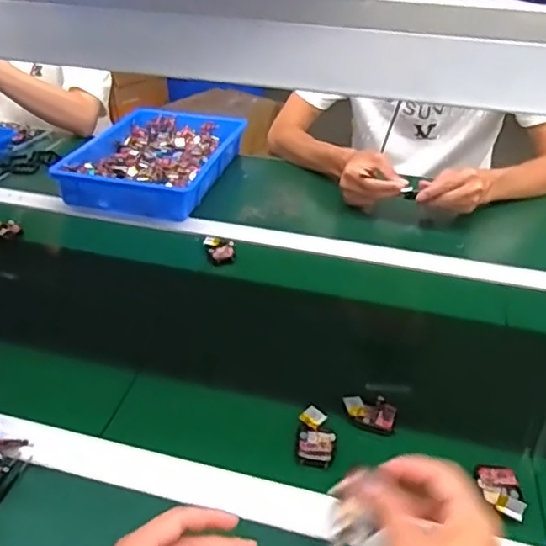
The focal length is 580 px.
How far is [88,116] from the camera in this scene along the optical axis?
3.767 feet

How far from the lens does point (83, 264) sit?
1.333 m

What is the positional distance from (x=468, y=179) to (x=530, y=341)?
1.768 ft

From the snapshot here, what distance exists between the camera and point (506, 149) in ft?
3.914

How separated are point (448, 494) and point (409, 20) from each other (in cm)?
30.8

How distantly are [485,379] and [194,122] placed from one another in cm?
81.9

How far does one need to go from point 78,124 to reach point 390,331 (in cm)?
79.9

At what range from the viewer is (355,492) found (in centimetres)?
45.3

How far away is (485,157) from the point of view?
1.201 m

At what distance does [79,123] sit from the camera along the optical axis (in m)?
1.151

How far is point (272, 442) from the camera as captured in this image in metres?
0.673

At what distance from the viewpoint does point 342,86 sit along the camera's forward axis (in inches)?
13.74

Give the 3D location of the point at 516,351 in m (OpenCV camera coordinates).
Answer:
(0.515, 0.155, 1.285)

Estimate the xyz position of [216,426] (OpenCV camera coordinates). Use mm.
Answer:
(-65, 165, 668)

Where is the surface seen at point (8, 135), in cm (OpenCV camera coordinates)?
(-50.7, -27.1, 107.5)

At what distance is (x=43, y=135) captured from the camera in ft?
3.760
